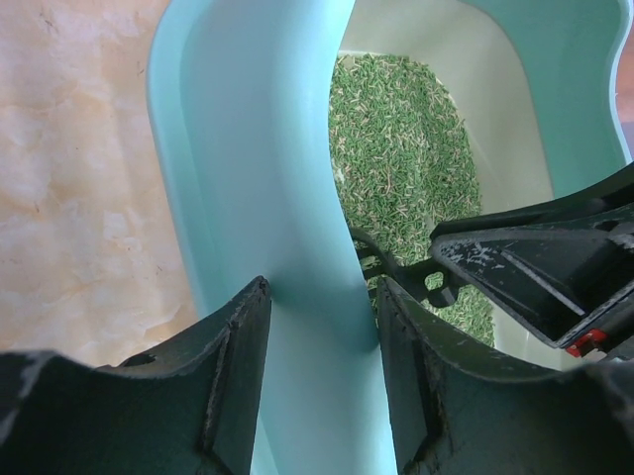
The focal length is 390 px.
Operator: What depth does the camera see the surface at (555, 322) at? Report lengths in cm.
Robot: Roughly 19.6 cm
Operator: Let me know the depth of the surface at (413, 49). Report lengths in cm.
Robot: Roughly 35.0 cm
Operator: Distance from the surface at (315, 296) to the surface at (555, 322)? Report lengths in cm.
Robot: Roughly 13.8 cm
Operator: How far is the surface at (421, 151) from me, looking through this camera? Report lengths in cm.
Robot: Roughly 35.4 cm
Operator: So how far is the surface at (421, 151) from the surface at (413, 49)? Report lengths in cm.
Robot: Roughly 9.3 cm
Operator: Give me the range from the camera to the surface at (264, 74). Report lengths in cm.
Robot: Roughly 12.8 cm
